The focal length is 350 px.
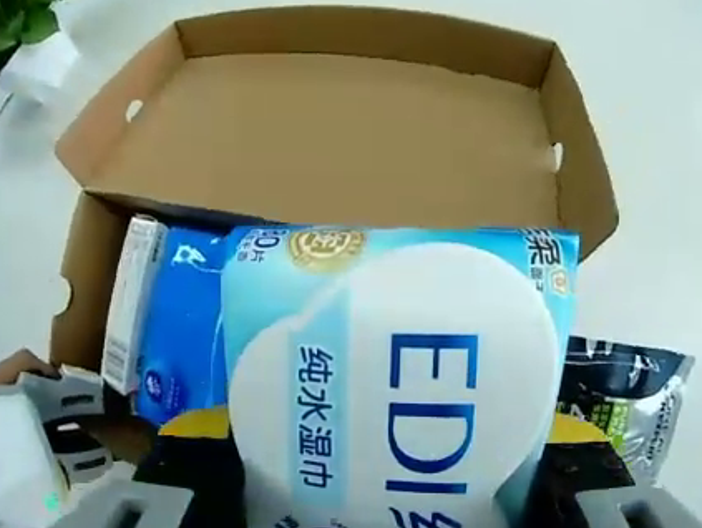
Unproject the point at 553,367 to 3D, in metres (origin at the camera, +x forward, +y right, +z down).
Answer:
(0.062, 0.042, 0.022)

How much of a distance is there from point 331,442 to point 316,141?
15.0 cm

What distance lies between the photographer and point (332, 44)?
21.7cm

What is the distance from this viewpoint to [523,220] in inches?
5.78

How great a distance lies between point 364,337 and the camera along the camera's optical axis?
7.0cm

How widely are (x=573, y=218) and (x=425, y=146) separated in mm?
83

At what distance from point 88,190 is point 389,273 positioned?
218 millimetres

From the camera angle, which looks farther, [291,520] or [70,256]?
[70,256]

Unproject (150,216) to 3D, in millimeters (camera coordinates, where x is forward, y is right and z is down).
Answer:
(200, -131, -30)

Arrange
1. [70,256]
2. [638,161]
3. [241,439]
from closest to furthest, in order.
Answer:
[241,439]
[70,256]
[638,161]

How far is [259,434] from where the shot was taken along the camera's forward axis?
73mm

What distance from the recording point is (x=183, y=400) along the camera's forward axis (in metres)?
0.18

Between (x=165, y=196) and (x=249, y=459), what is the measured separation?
5.76 inches

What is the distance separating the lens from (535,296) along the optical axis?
2.54 inches

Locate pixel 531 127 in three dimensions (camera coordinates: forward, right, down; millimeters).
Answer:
(177, 108, -82)

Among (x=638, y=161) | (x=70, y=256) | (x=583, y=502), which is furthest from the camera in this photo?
(x=638, y=161)

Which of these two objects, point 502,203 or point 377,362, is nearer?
point 377,362

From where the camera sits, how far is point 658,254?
20.1 cm

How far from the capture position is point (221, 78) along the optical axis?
216 millimetres

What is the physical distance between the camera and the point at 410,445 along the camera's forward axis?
6.5cm

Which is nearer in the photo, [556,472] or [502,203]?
[556,472]

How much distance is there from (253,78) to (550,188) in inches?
7.89

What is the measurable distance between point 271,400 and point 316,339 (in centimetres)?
1.8
